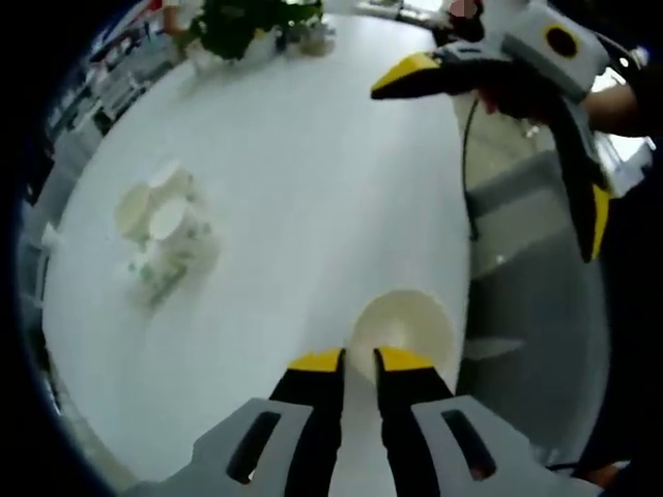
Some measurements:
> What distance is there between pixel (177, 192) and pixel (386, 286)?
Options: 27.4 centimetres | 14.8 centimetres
27.4 centimetres
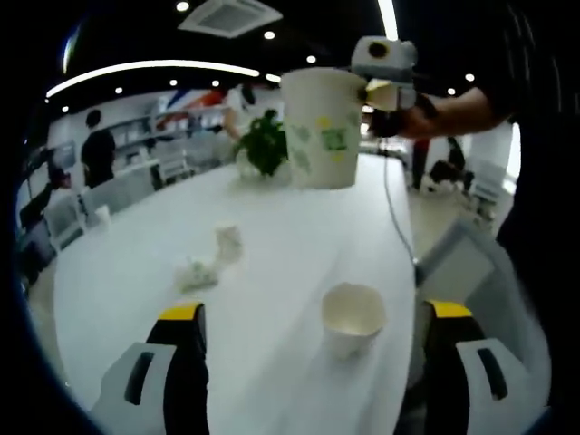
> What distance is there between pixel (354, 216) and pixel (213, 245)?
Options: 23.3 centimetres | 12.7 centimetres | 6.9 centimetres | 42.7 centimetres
42.7 centimetres
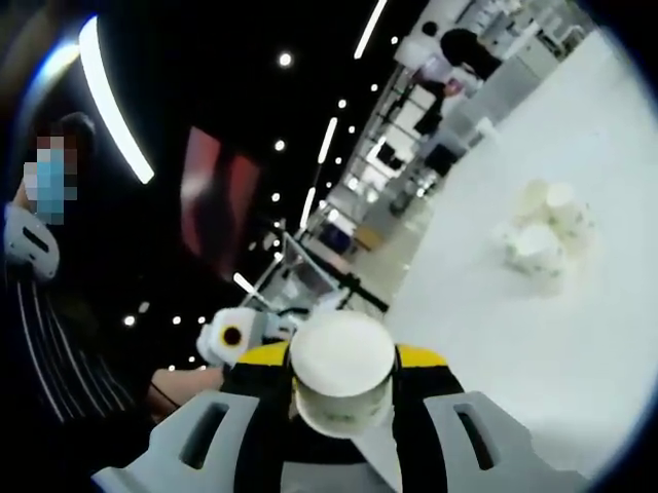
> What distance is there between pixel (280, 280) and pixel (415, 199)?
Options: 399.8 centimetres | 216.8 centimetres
399.8 centimetres
